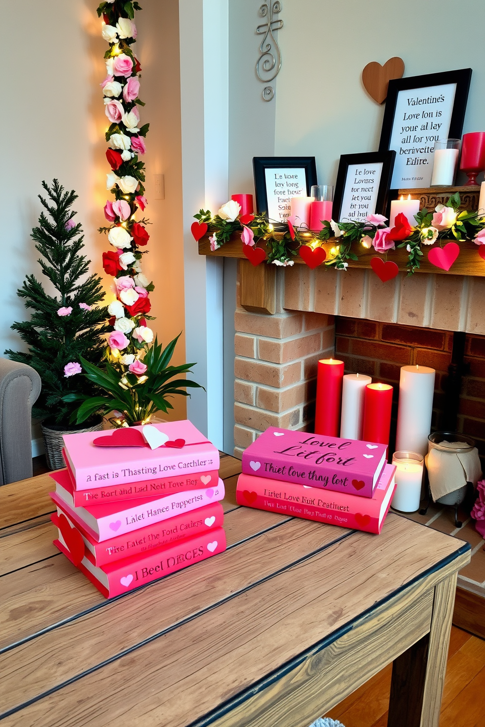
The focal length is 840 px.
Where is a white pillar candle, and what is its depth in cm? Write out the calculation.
Location: (414, 408)
Opposite edges: (411, 451), (418, 366)
Size in the image = √((418 − 411)² + (451 − 366)²) = 85 px
Actual size ≈ 20.5 cm
Depth = focal length × actual size ÷ size in the image = 840 × 20.5 ÷ 85 = 202.6 cm
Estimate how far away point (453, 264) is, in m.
1.69
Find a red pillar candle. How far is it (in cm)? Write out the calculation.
Location: (328, 397)
Opposite edges: (327, 436), (330, 358)
Size in the image = √((330 − 327)² + (436 − 358)²) = 78 px
Actual size ≈ 19.8 cm
Depth = focal length × actual size ÷ size in the image = 840 × 19.8 ÷ 78 = 213.2 cm
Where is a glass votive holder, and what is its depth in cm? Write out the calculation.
Location: (407, 481)
Opposite edges: (406, 512), (408, 452)
Size in the image = √((408 − 406)² + (512 − 452)²) = 60 px
Actual size ≈ 13.9 cm
Depth = focal length × actual size ÷ size in the image = 840 × 13.9 ÷ 60 = 194.6 cm
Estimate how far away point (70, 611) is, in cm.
121.0
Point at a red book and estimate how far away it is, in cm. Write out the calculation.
Location: (147, 563)
Opposite edges: (84, 574), (224, 546)
Size in the image = √((224 − 84)² + (574 − 546)²) = 143 px
Actual size ≈ 21.4 cm
Depth = focal length × actual size ÷ size in the image = 840 × 21.4 ÷ 143 = 125.7 cm
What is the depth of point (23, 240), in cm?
255.5
